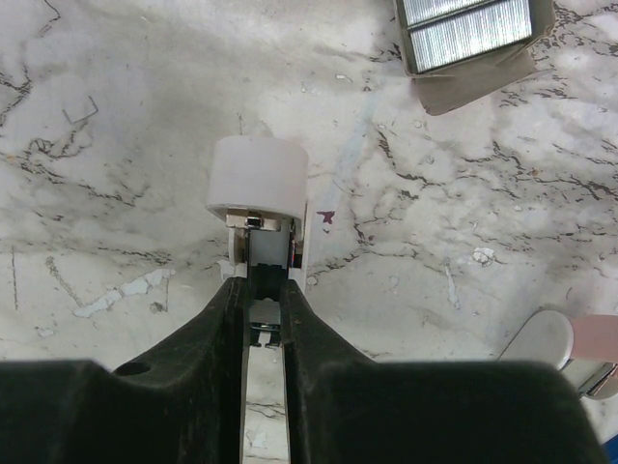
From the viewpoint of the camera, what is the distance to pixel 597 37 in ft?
0.450

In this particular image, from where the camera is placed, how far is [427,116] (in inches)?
5.79

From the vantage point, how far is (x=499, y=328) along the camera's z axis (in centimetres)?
17.7

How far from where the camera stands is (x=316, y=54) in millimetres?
140

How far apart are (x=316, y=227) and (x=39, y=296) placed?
0.128 meters

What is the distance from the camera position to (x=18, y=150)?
15.4cm

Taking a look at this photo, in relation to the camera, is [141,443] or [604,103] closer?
[141,443]

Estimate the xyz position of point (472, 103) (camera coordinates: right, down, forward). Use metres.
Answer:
(0.055, -0.043, 0.146)

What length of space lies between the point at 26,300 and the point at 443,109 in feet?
0.620

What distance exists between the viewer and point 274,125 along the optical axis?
149 mm

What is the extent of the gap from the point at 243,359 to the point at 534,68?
129 mm

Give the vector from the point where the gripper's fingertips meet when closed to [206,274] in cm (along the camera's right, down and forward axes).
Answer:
(-2.7, -0.2, 2.3)

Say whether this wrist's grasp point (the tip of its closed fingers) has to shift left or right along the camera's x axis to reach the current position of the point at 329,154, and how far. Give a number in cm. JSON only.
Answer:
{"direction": "right", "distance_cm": 2.3}

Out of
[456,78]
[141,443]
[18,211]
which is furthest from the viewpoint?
[18,211]

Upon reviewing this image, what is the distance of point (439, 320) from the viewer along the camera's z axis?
17.7 centimetres

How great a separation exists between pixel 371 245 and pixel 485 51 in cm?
7.5

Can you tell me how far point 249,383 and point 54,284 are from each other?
0.098 metres

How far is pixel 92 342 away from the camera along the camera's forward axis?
187mm

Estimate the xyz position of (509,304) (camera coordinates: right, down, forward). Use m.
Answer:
(0.080, 0.029, 0.173)

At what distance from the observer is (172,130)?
15.0 centimetres

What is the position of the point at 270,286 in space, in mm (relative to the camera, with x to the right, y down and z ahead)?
(-14, 20, 152)

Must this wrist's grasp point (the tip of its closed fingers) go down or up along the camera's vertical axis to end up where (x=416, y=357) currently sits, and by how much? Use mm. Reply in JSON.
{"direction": "down", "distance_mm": 34}

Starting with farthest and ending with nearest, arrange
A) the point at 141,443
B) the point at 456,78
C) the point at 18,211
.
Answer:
the point at 18,211 > the point at 456,78 > the point at 141,443

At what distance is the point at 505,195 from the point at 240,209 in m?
0.106

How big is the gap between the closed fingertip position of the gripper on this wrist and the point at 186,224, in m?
0.043

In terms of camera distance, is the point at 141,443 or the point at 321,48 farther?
the point at 321,48

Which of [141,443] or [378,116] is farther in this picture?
[378,116]
